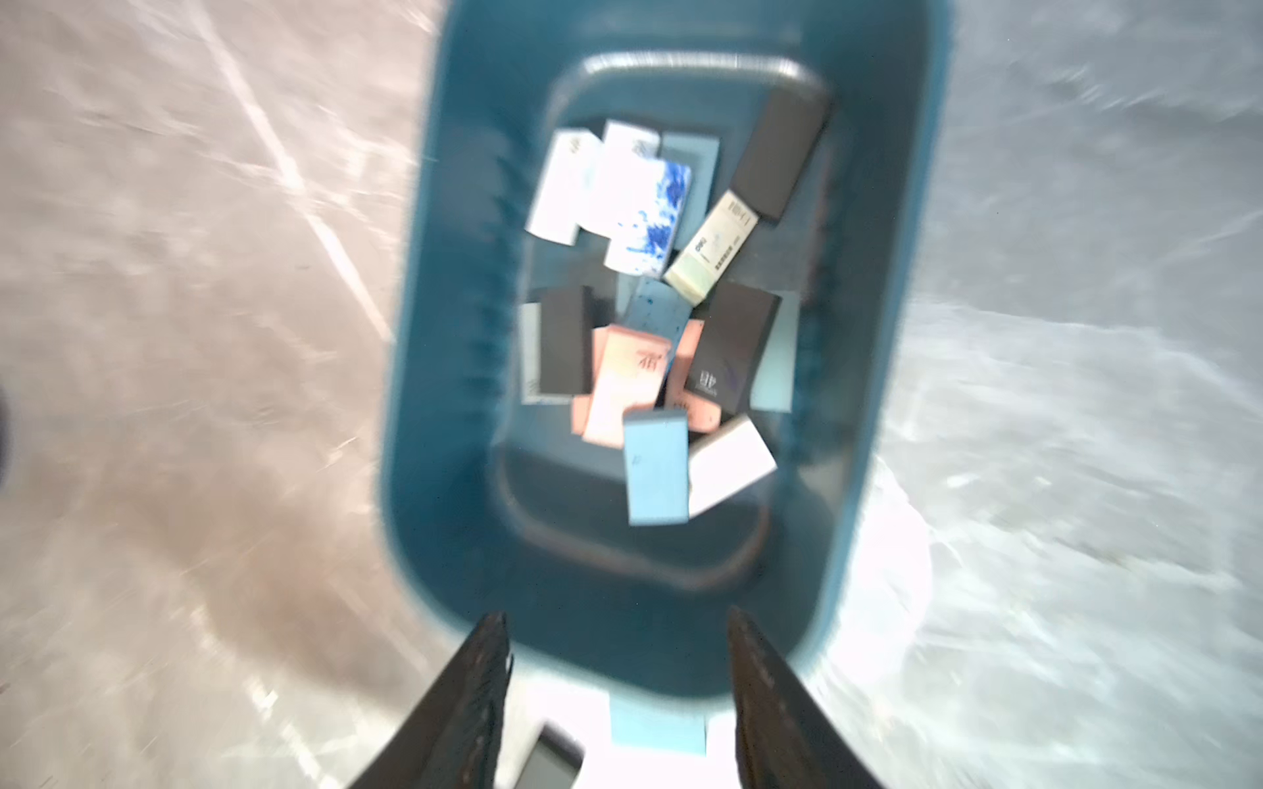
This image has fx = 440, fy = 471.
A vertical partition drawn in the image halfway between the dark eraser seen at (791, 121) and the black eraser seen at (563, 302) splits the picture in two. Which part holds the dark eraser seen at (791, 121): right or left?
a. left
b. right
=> b. right
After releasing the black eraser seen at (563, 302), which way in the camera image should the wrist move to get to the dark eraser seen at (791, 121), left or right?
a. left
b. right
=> b. right
